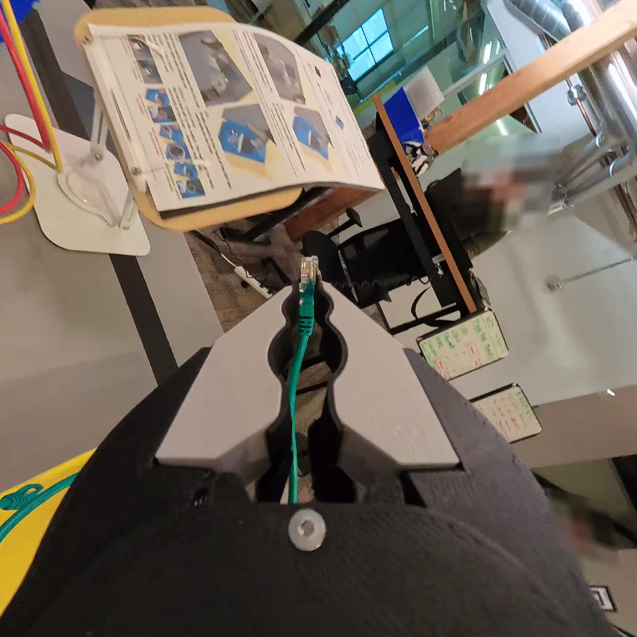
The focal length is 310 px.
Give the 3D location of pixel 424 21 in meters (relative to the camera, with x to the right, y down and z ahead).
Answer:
(1.539, -4.348, 4.598)

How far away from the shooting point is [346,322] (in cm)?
10.7

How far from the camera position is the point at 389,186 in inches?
60.54

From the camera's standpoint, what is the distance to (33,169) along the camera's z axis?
0.436m

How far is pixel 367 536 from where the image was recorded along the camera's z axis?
49 mm

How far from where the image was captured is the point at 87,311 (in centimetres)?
43.0

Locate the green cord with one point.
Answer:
[305,321]

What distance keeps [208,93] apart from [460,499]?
1.838 feet

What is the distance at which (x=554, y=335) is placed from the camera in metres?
3.870

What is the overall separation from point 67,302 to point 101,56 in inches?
13.11

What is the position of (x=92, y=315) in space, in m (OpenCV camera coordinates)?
(-0.331, -0.003, 0.434)

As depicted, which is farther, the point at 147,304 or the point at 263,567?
the point at 147,304

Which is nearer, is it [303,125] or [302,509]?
[302,509]

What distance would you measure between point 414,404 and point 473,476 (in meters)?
0.019

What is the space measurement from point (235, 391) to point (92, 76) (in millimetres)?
525

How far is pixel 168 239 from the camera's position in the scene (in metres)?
0.618

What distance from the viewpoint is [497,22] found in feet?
10.372

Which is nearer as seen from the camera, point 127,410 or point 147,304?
point 127,410
